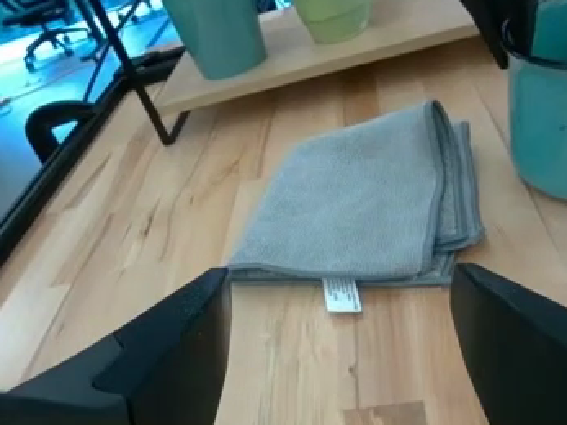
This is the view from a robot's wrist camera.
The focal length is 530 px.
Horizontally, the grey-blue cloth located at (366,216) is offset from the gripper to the right.
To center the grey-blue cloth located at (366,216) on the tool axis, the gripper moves 0.04 m right and 0.08 m down.
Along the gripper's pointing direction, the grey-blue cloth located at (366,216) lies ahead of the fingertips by 0.23 m.
